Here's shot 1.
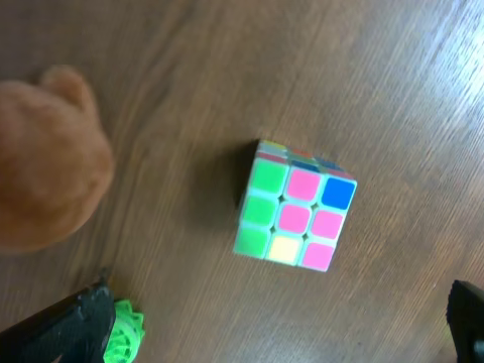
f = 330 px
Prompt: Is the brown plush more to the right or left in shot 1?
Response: Left

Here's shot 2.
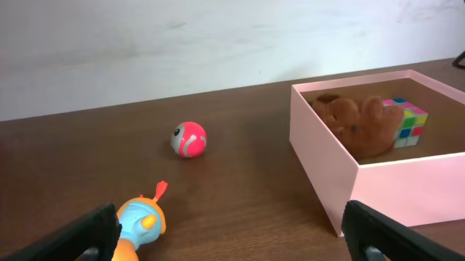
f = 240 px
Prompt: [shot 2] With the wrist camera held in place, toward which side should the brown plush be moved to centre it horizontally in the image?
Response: Left

